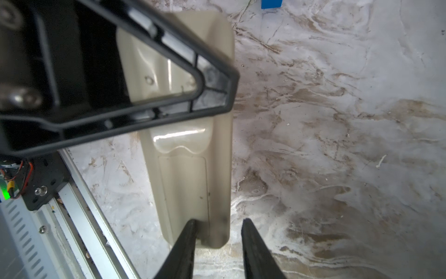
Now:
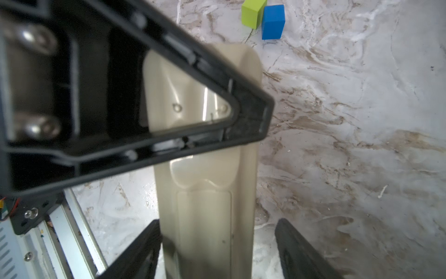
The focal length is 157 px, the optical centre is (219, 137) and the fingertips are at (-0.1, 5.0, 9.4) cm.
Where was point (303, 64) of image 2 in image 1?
[304, 34]
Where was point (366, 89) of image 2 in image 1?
[370, 58]
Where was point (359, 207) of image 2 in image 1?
[356, 176]
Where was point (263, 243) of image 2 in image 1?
[261, 212]
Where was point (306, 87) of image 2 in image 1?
[308, 58]
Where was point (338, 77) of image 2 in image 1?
[341, 46]
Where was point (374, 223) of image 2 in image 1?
[370, 191]
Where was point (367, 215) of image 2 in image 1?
[364, 184]
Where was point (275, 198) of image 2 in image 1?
[274, 171]
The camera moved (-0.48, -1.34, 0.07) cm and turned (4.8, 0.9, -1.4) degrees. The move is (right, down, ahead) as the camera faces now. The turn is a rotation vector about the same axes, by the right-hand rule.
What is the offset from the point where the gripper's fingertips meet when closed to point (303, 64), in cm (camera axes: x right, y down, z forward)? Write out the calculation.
In image 1: (304, 34)
Lens distortion: small
With the camera's turn undone = (304, 34) rotated by (-4.8, -0.9, 1.4) degrees = (299, 55)
Shift in y = 55 − 64 = -9 px, too small to triangulate
Depth ≈ 23.9 cm
Right of the camera ≈ 12.8 cm
Down from the camera ≈ -10.5 cm
From the fingertips = (right, down, depth) − fingertips = (12.8, -10.5, 23.9) − (-0.1, 5.0, 9.4) = (12.9, -15.5, 14.5) cm
Between the fingers? no
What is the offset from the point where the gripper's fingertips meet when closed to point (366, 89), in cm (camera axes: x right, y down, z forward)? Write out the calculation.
In image 1: (370, 58)
Lens distortion: small, but non-square pixels can throw off triangulation
Depth ≈ 21.8 cm
Right of the camera ≈ 20.4 cm
Down from the camera ≈ -6.2 cm
From the fingertips = (right, down, depth) − fingertips = (20.4, -6.2, 21.8) − (-0.1, 5.0, 9.4) = (20.5, -11.2, 12.4) cm
Between the fingers? no
